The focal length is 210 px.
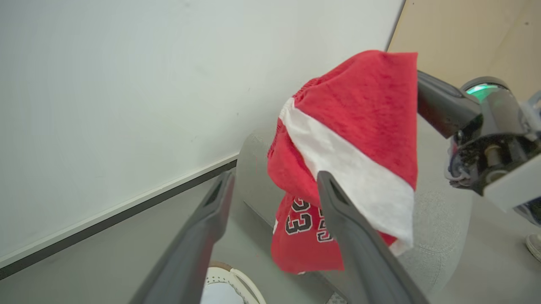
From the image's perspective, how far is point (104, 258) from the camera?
58.5 centimetres

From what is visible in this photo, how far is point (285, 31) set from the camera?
2.546ft

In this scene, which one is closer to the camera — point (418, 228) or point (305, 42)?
point (418, 228)

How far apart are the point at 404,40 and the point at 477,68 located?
0.471 meters

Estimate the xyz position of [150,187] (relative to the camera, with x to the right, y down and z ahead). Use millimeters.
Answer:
(-415, 92, 705)

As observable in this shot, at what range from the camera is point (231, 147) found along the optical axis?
2.920 feet

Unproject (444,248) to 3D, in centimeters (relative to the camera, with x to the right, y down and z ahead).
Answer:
(31.6, 16.1, 36.5)

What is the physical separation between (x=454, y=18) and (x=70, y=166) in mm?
1918

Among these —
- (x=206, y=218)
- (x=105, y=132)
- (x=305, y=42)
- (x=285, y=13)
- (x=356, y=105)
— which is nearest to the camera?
(x=206, y=218)

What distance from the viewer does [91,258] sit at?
0.581 m

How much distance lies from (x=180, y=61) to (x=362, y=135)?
0.593 m

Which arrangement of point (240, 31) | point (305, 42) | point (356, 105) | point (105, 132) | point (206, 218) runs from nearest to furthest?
point (206, 218), point (356, 105), point (105, 132), point (240, 31), point (305, 42)

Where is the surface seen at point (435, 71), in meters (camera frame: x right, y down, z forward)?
(1.079, -0.592, 1.320)

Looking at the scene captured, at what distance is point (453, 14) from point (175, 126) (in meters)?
1.643

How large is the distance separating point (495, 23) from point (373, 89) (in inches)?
63.48

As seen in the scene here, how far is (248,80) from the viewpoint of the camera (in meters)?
0.773

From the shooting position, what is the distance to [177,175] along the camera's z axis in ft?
2.496

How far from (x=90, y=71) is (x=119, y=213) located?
0.442 metres

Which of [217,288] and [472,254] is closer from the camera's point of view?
[217,288]

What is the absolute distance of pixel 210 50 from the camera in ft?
2.022

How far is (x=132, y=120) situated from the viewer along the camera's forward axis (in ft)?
1.838

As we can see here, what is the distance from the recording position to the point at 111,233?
0.649 metres
